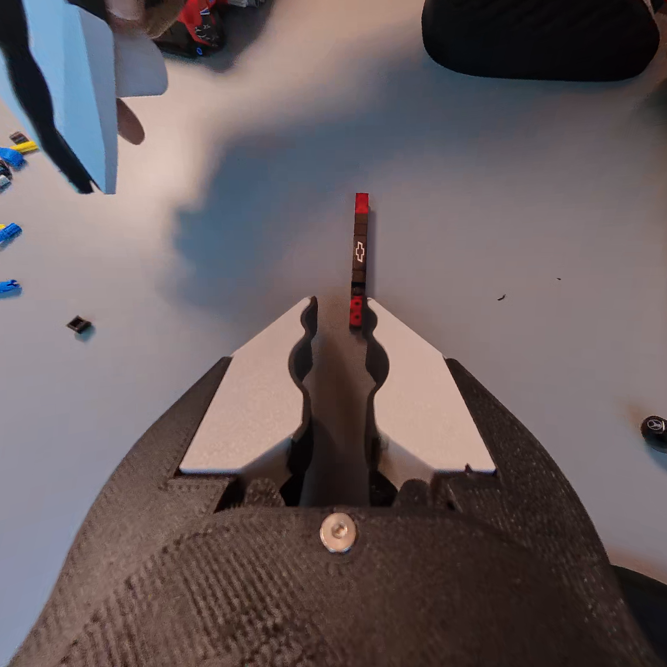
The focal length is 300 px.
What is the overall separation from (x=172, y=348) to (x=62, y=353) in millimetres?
58

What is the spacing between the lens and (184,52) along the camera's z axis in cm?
24.6

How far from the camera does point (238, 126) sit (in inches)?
8.68

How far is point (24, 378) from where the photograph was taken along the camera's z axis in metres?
0.16

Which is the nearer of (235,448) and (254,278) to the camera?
(235,448)

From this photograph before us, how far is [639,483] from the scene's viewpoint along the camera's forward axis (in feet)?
0.44

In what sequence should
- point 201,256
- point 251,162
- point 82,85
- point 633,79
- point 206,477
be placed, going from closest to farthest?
point 206,477 < point 82,85 < point 201,256 < point 251,162 < point 633,79

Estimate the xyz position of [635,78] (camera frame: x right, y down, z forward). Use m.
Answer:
(0.245, -0.207, 0.232)

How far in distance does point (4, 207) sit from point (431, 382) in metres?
0.28

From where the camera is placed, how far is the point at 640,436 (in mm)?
141

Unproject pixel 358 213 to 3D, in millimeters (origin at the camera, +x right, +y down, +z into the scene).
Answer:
(15, -73, 180)

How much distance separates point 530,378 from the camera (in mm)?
152

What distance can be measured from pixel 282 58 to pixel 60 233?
22.0 centimetres

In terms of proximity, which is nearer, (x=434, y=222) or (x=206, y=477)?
(x=206, y=477)

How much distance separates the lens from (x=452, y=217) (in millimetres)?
189

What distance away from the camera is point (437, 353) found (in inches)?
3.81

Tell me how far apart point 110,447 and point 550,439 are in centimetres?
21.1

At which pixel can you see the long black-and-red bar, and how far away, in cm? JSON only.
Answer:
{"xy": [360, 258], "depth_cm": 16.8}
